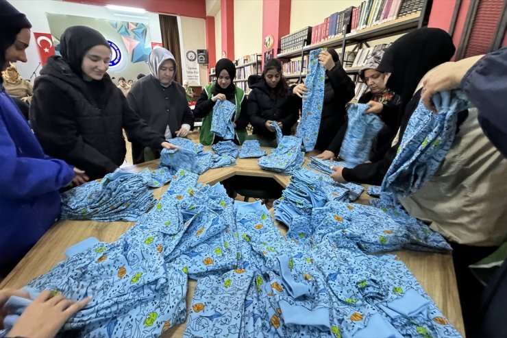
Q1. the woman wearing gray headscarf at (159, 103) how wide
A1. 0.47 m.

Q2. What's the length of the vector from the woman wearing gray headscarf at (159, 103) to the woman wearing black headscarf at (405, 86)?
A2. 1.67 m.

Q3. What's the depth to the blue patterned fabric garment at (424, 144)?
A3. 0.92 m.

